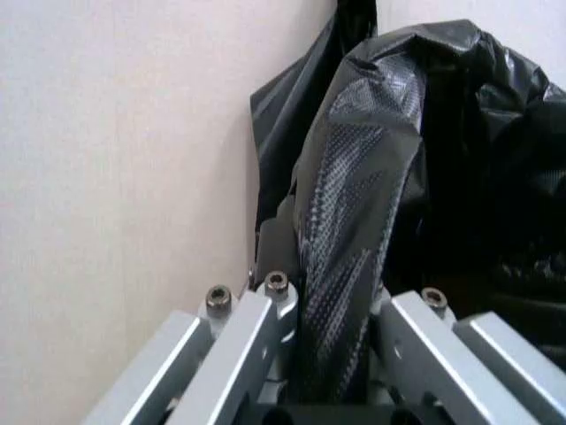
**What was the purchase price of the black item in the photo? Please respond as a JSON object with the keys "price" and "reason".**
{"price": null, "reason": "The price cannot be determined from the photo."}

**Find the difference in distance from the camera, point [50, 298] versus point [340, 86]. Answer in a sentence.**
Depth-wise, point [50, 298] exceeds point [340, 86] by 8.5 inches.

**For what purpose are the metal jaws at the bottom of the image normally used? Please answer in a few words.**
Gripping and holding objects.

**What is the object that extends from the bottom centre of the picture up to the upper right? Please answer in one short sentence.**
It is a black plastic bag.

